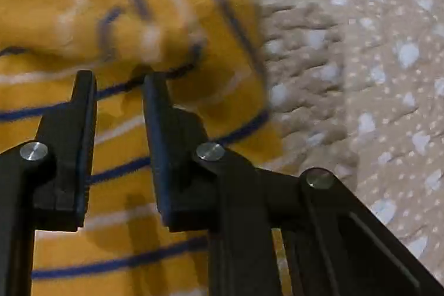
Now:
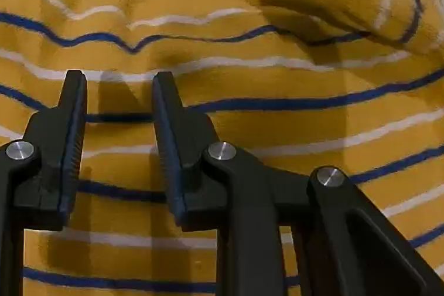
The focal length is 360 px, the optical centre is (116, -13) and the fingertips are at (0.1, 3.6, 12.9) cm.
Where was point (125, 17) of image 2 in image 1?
out of view
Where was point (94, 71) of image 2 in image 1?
out of view
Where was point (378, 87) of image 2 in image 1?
[121, 83]
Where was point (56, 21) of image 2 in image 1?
out of view
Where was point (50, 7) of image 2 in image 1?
out of view
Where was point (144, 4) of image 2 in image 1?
out of view
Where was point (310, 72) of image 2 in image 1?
[24, 85]
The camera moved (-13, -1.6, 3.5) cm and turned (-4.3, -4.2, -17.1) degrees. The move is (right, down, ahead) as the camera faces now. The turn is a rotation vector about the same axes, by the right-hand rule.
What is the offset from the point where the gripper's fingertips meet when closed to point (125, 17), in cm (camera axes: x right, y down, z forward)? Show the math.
In image 1: out of view, so can't triangulate
Depth by eye ≈ 18.6 cm
Right of the camera = (x - centre x) · depth / focal length = (125 - 116) · 18.6 / 360 = 0.5 cm
Down from the camera = (y - centre y) · depth / focal length = (17 - (-13)) · 18.6 / 360 = 1.6 cm
From the fingertips = (right, down, depth) - fingertips = (0.5, 1.6, 18.6) - (0.1, 3.6, 12.9) = (0.4, -2.0, 5.7) cm
Would the fingertips close on that exact spot? no
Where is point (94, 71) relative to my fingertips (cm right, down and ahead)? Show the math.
In image 1: out of view, so can't triangulate
Depth by eye ≈ 15.9 cm
Right of the camera = (x - centre x) · depth / focal length = (94 - 116) · 15.9 / 360 = -1.0 cm
Down from the camera = (y - centre y) · depth / focal length = (71 - (-13)) · 15.9 / 360 = 3.7 cm
From the fingertips = (right, down, depth) - fingertips = (-1.0, 3.7, 15.9) - (0.1, 3.6, 12.9) = (-1.1, 0.1, 3.0) cm
Would the fingertips close on that exact spot? no
